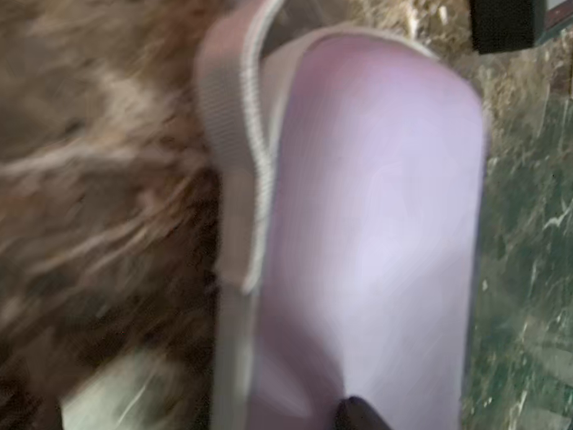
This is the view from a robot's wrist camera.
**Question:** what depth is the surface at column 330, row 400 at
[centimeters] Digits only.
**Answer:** 10.7

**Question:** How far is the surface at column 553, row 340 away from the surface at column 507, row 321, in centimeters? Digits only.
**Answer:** 12.5

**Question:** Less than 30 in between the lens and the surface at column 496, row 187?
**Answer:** Yes.

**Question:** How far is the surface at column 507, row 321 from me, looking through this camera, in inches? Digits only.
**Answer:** 13.2

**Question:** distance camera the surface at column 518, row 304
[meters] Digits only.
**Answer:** 0.352

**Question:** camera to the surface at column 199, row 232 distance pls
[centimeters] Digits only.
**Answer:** 12.0

